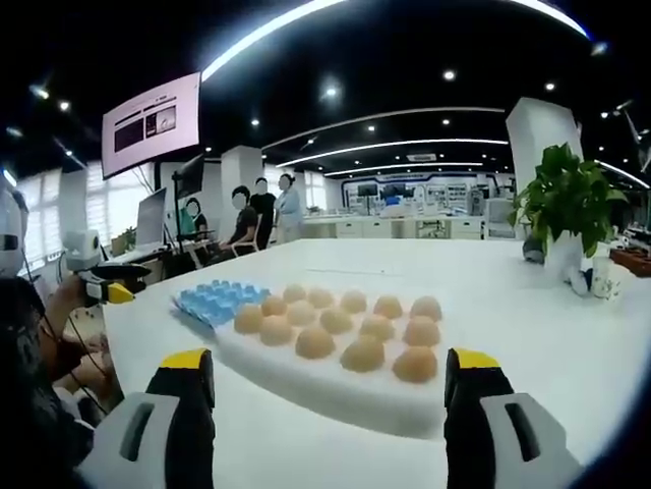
Can you tell how far point 224,266 is from the camera? Use inches. Digits only.
31.1

quick q: point 394,416 under 11 in from the cam? True or false?
true

Order point 389,184 and point 277,131 by distance to the camera: which is closest?
point 277,131

closer one? point 489,331 / point 205,131
point 489,331

